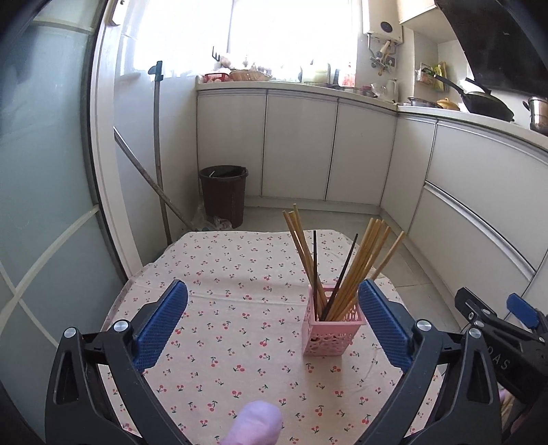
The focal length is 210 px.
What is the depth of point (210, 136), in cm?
111.3
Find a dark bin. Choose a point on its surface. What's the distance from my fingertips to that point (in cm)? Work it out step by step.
Where the fingertips would meet: pixel (273, 278), depth ≈ 13.1 cm
Dark bin: pixel (224, 194), depth ≈ 99.5 cm
Ahead = object depth - fingertip depth = 99.5 - 13.1 = 86.4 cm
Right of the fingertips ≈ -23.9 cm
Down from the fingertips ≈ -17.4 cm
Distance = √(ahead² + right² + down²) = √(86.4² + (-23.9)² + (-17.4)²) = 91.3 cm
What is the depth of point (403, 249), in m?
1.035
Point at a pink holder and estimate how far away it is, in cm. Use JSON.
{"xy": [331, 328], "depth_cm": 25.1}
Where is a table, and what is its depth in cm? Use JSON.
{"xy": [222, 274], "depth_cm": 44.4}
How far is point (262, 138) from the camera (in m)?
1.126
